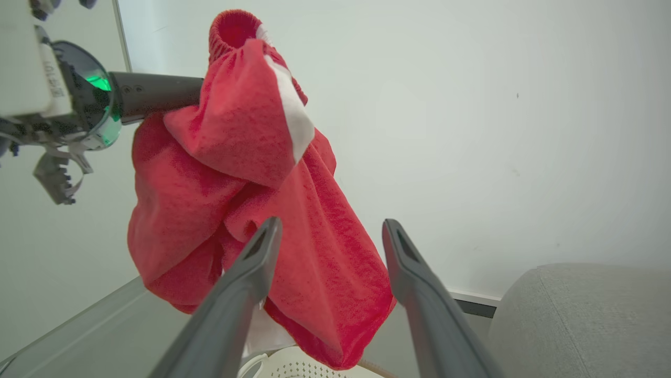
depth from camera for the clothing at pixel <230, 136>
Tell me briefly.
It's roughly 131mm from the lens.
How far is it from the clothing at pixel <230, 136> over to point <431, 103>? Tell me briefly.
That's roughly 587mm.
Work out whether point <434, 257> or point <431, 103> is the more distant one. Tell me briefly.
That would be point <434, 257>.
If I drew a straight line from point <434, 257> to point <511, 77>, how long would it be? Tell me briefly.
Roughly 472mm in a straight line.
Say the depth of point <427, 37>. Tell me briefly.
About 558mm from the camera.
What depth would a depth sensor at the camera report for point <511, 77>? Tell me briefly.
About 528mm.
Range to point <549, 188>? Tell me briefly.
Estimated at 573mm.
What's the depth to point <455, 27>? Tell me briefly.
532mm or so.
